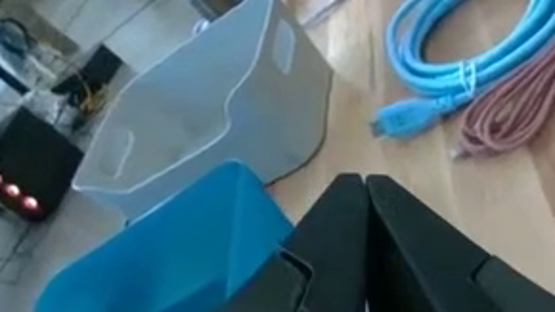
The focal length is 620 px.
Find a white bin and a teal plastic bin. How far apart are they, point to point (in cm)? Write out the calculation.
White bin: at (194, 127), depth ≈ 58.8 cm
Teal plastic bin: at (169, 268), depth ≈ 41.4 cm
Offset across the image ≈ 9.0 cm
Depth offset = 58.8 - 41.4 = 17.4 cm
Straight-line distance = √(offset across the image² + depth offset²) = √(9.0² + 17.4²) = 19.6 cm
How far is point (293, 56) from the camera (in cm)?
46.7
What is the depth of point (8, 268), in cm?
333.3
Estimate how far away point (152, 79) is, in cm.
56.4
